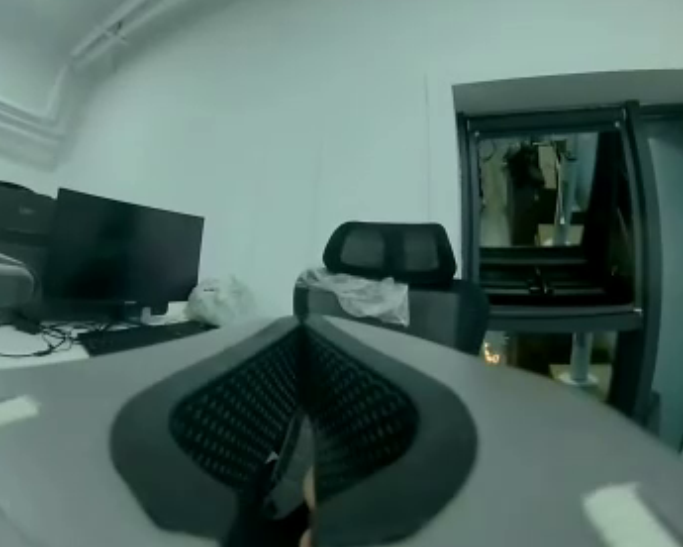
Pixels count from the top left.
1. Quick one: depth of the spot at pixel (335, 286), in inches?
About 36.9 in.
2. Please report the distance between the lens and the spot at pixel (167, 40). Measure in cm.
About 186.3 cm.
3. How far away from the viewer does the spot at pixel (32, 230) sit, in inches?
About 32.5 in.
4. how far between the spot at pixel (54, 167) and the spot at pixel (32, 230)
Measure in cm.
About 319.0 cm.
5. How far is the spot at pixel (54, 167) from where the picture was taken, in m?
About 2.639 m.
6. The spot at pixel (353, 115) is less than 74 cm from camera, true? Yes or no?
No.
